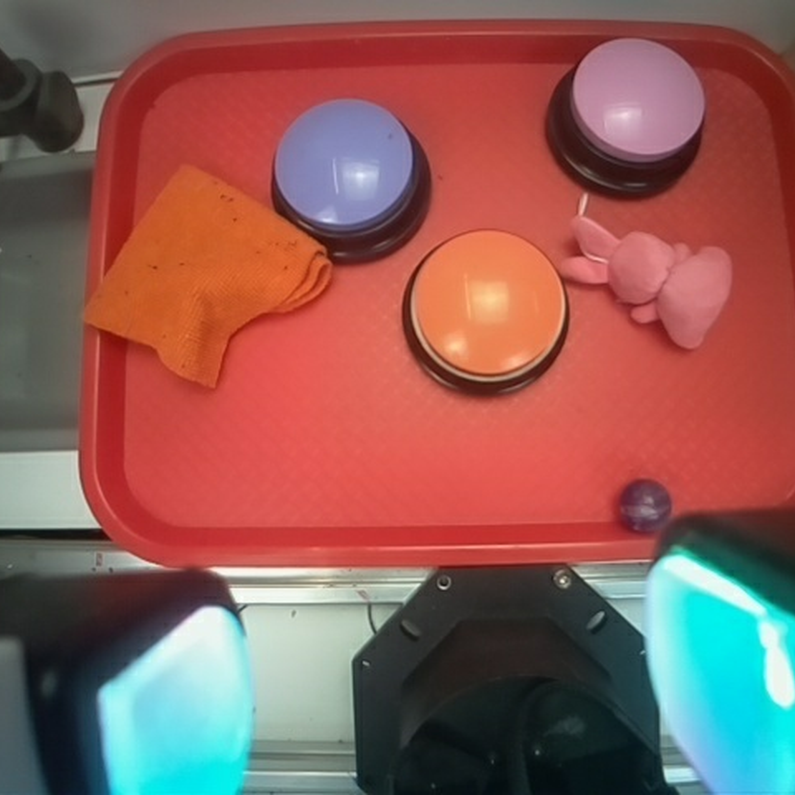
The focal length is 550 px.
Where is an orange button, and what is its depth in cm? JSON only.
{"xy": [486, 305], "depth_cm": 26.3}
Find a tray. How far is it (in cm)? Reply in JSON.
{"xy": [366, 479], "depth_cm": 29.1}
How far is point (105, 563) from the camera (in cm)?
28.7
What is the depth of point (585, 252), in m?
0.29
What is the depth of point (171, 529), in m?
0.28
